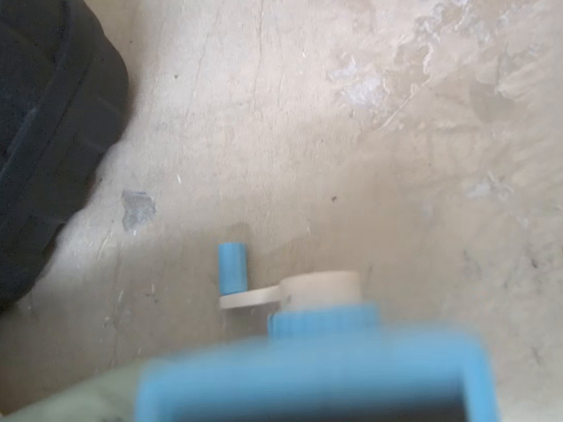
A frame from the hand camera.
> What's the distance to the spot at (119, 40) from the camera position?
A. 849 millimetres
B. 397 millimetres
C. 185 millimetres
C
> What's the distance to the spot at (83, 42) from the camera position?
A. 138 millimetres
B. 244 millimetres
A
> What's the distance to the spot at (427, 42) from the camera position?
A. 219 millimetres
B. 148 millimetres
B
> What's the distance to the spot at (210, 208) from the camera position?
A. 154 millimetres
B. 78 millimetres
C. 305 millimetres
A
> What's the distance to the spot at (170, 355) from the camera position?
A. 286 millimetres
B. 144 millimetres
B
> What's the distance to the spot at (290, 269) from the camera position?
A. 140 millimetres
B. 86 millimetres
A
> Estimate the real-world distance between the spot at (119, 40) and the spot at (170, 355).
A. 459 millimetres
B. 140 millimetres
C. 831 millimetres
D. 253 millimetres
B
